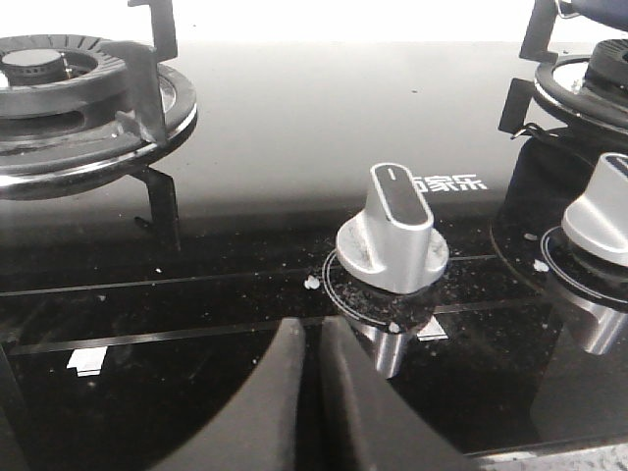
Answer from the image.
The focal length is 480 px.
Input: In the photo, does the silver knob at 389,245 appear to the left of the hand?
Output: no
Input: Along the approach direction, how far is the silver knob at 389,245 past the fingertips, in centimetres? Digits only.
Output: 5.8
